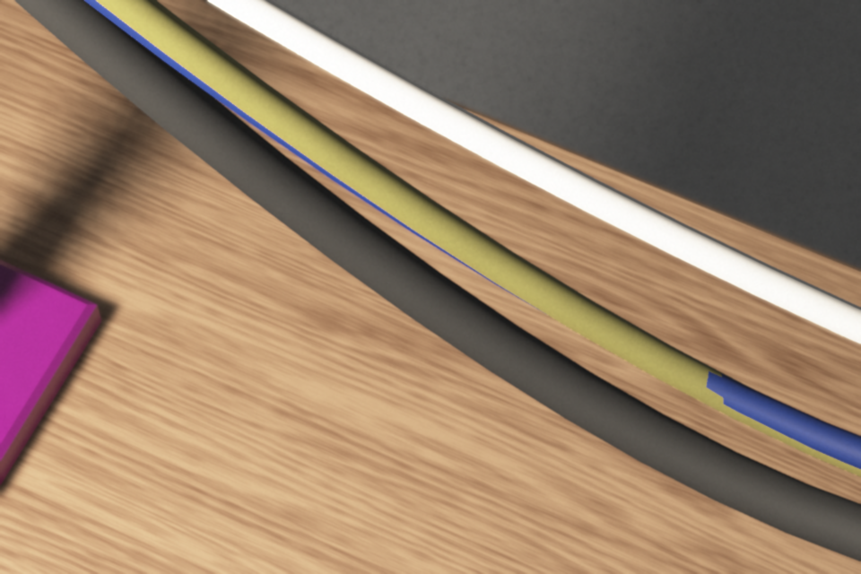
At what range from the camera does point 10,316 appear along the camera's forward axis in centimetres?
82.5

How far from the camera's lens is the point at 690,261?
541 mm

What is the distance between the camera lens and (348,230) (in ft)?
2.00

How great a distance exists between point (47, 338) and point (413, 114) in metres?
0.30

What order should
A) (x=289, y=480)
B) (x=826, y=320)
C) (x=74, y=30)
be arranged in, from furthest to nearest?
(x=289, y=480) > (x=74, y=30) > (x=826, y=320)

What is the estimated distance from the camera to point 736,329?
0.84m

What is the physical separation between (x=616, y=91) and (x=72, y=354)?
105.4cm

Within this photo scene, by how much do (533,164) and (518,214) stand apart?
1.022ft

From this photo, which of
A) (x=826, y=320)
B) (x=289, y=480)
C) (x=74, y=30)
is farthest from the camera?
(x=289, y=480)

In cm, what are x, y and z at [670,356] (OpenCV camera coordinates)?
(5.0, 1.4, 58.9)

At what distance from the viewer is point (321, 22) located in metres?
1.87

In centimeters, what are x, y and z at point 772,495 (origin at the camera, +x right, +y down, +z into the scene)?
(7.5, 4.5, 62.0)

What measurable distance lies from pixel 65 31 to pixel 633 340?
0.437 ft

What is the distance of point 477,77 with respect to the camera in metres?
1.85

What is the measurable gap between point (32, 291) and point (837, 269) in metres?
0.24

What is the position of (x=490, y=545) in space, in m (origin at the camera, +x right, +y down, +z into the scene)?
(0.017, 0.074, 0.807)

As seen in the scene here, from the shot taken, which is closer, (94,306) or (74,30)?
(74,30)

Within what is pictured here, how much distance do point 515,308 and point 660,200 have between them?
2.24 inches

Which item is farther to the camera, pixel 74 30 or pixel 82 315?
pixel 82 315

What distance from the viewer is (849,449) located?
0.58 m

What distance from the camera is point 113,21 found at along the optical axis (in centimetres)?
57.2

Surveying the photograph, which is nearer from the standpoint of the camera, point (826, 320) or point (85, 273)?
point (826, 320)

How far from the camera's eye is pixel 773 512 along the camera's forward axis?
0.62 m
